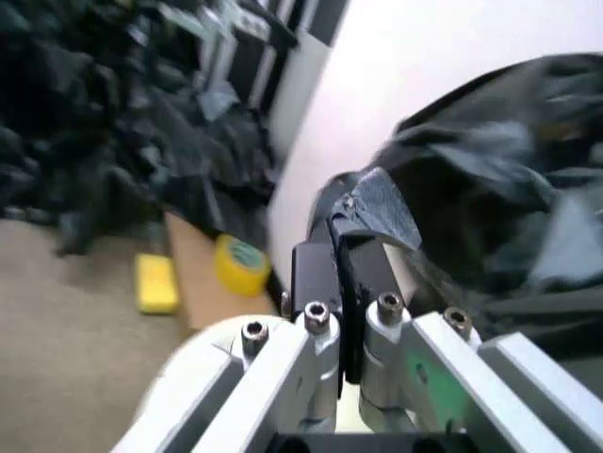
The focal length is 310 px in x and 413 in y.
**Question:** 0.3 metres of clearance, enough for the yellow tape roll? Reply YES or NO.
**Answer:** YES

**Question:** How wide do my fingers need to spread to hold the yellow sponge near (157, 292) (m)?
**Answer:** 0.070 metres

**Question:** Next: overall length of the yellow sponge near (157, 292). Use m.
**Answer:** 0.115 metres

**Question:** Along the viewing direction, how far away is the yellow sponge near (157, 292) (m)?
**Answer:** 0.619 metres

**Question:** What's the distance from my viewpoint to the yellow tape roll (m)?
**Answer:** 0.692 metres

